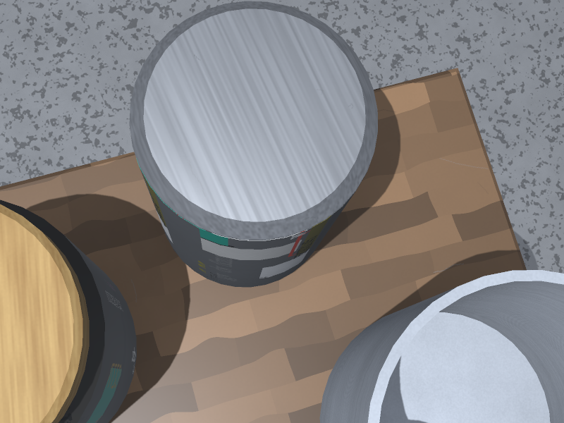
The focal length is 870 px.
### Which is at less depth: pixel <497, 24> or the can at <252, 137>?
The can at <252, 137>, I think.

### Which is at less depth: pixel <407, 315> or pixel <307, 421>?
Pixel <407, 315>, I think.

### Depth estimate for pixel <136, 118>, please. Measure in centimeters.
It's roughly 22.7 centimetres from the lens.

